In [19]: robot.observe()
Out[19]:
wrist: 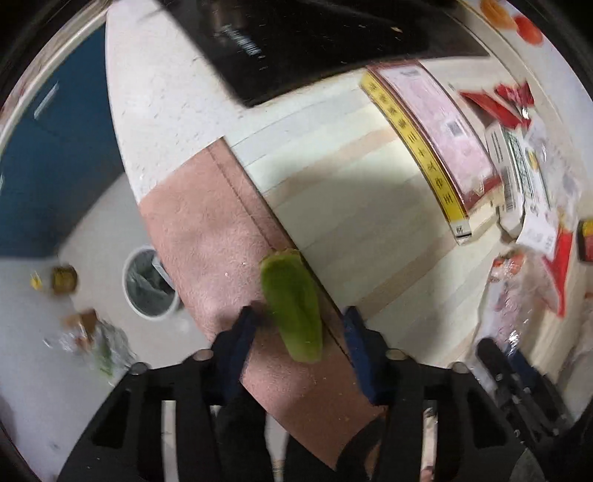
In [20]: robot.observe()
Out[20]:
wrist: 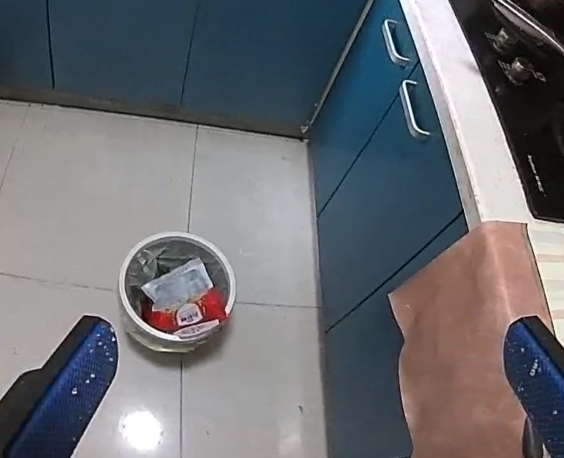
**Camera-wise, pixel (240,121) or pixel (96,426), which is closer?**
Pixel (96,426), I think.

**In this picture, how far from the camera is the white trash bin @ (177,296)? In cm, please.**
Somewhere near 104.0 centimetres.

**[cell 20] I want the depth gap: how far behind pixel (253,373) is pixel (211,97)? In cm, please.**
Pixel (211,97) is 19.0 centimetres farther back.

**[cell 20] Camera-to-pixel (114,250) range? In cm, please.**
Approximately 123.5 centimetres.

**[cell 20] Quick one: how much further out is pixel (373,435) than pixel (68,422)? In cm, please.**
Something like 76.8 centimetres.

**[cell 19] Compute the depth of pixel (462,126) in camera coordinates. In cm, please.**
I'd estimate 11.4 centimetres.

